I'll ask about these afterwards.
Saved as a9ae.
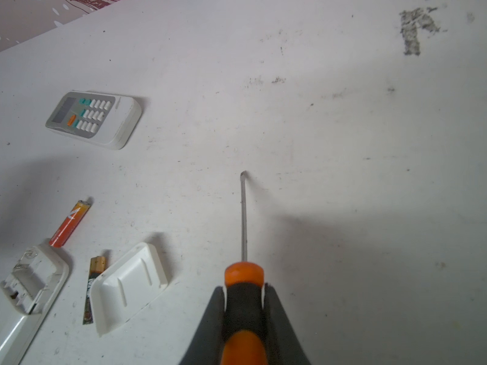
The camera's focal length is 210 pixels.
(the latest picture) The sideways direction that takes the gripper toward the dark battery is left.
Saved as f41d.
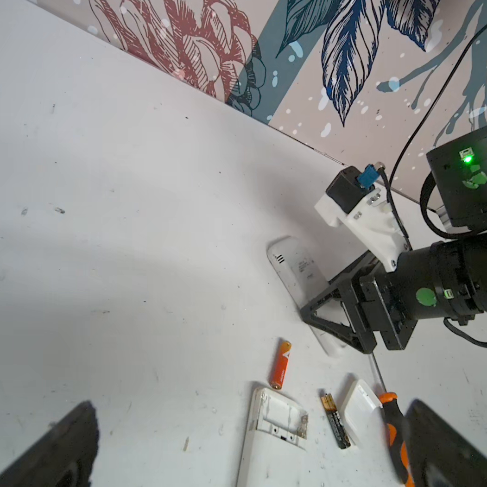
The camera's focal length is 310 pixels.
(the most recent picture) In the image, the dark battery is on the right.
